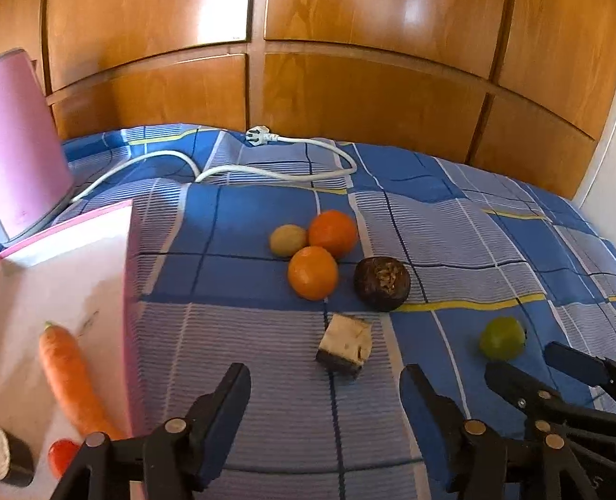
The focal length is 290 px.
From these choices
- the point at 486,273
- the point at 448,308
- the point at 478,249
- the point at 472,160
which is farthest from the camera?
the point at 472,160

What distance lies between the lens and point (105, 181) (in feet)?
1.025

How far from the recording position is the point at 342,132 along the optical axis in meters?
0.431

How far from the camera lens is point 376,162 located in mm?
377

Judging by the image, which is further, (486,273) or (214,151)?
(214,151)

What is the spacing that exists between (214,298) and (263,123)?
321 mm

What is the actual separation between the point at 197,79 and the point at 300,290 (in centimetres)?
36.7

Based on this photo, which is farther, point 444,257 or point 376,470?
point 444,257

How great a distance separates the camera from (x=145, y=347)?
15.2 cm

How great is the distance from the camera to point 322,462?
0.111m

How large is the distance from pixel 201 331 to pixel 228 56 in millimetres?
378

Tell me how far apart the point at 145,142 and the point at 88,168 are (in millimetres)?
104

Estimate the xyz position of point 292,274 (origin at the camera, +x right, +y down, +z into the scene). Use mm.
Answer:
(-10, 16, 189)

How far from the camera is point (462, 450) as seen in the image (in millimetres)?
56

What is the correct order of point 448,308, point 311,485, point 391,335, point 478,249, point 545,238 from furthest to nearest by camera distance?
point 545,238, point 478,249, point 448,308, point 391,335, point 311,485

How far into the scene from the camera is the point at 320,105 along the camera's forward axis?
15.79 inches

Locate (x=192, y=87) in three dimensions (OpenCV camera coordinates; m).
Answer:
(-0.172, -0.248, 0.362)

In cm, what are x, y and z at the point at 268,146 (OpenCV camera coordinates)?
(-5.5, -14.4, 38.1)

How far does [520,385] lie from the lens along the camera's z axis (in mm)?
102

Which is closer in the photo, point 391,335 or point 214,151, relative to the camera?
point 391,335

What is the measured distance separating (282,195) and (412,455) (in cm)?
24.1

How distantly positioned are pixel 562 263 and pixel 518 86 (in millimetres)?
330

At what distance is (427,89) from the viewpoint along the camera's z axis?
38.2cm
